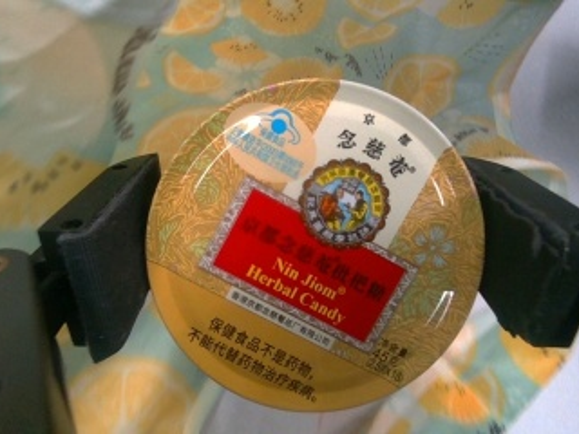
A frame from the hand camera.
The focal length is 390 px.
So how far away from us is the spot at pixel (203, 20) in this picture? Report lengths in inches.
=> 8.2 in
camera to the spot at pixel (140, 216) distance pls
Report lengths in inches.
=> 3.3 in
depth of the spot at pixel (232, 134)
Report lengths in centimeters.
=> 7.1 cm
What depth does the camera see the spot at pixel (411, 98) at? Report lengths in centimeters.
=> 20.2 cm
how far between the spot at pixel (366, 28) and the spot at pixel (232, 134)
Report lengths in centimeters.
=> 17.4 cm
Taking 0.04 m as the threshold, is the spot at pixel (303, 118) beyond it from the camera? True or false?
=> True
